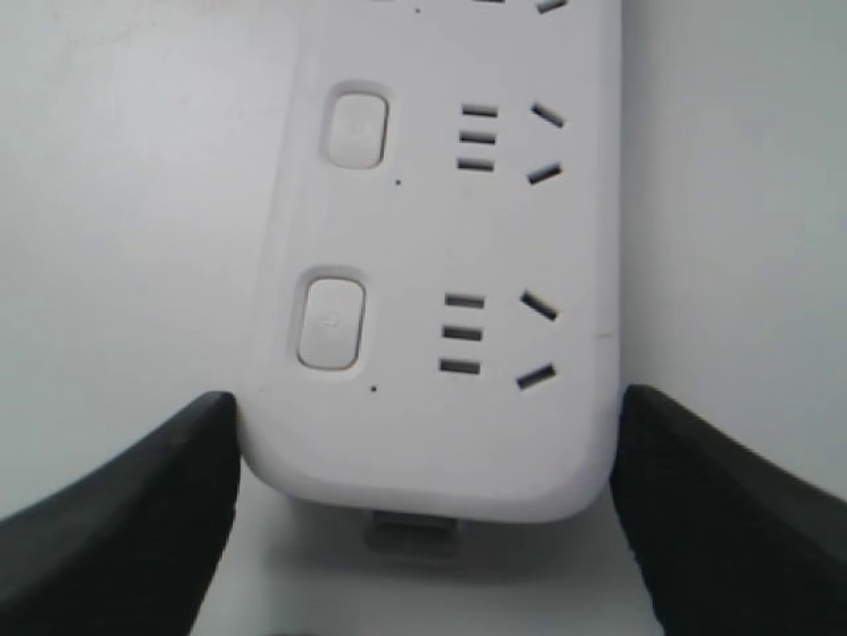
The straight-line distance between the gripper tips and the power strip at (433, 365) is 2.4 cm.
